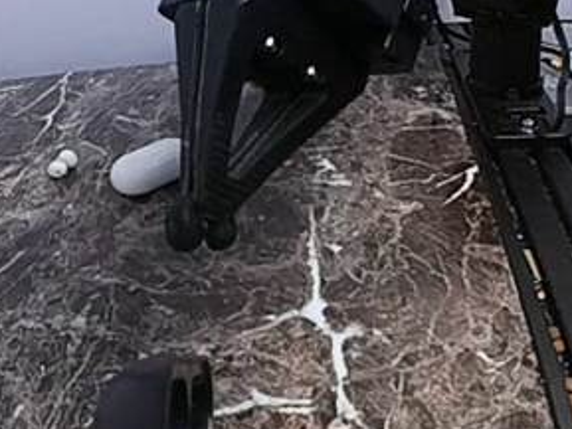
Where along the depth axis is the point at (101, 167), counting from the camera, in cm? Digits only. 53.0
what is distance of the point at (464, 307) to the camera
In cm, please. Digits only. 35.3
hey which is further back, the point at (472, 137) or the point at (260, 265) point at (472, 137)
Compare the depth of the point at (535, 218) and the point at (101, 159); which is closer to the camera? point at (535, 218)
